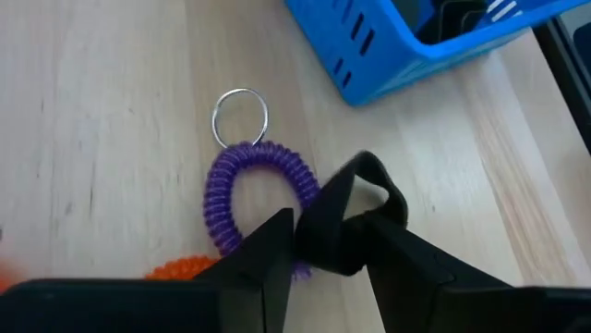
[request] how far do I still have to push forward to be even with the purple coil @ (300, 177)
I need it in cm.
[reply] Close to 3.3 centimetres.
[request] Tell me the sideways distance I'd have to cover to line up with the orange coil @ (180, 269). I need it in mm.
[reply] For the orange coil @ (180, 269): 57 millimetres to the left.
